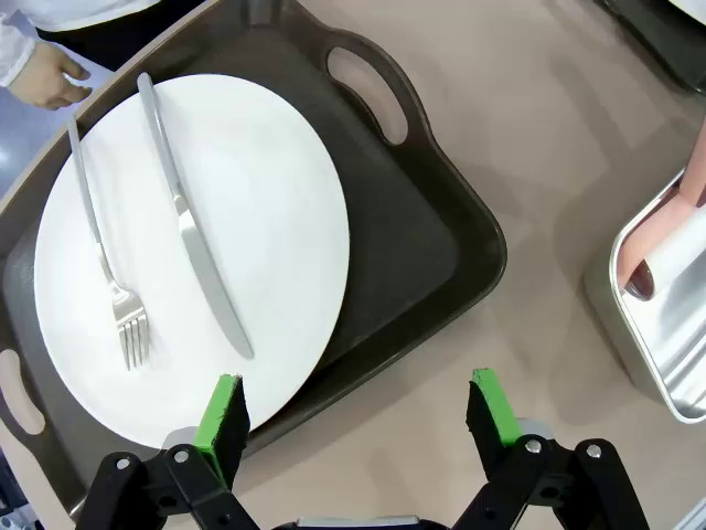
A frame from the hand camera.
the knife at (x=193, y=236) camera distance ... 242 mm
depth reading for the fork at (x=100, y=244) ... 241 mm
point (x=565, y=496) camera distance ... 91 mm
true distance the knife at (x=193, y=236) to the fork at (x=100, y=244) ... 74 mm
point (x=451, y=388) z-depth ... 229 mm
